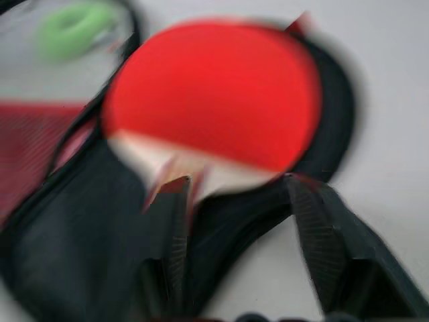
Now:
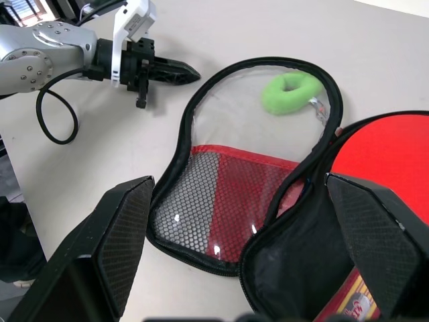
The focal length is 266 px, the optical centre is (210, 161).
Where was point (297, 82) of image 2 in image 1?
[79, 16]
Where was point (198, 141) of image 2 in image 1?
out of view
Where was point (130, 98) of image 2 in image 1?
out of view
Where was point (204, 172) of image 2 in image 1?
out of view
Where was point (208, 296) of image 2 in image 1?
out of view
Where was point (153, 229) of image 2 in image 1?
out of view
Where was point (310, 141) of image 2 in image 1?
[100, 84]
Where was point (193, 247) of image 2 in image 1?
out of view
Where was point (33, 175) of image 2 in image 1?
out of view
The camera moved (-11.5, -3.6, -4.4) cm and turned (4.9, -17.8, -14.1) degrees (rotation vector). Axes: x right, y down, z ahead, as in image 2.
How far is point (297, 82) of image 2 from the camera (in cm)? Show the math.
Same point in image 1: (79, 16)
Lens distortion: small
With the camera's turn undone = (79, 16) rotated by (-4.9, 17.8, 14.1) degrees = (204, 39)
Parallax in x = 204 − 297 = -93 px
Pixels from centre = 204 − 210 = -6 px
Depth = (focal length × move right − pixels from centre × move ahead) / parallax = (266 × (-11.5) − (-6) × (-4.4)) / (-93) = (-3059 − 26.4) / (-93) = -3085.4 / (-93) = 33.2 cm
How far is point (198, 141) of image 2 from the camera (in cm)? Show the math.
Same point in image 1: out of view, so can't triangulate
Estimated depth ≈ 31.3 cm
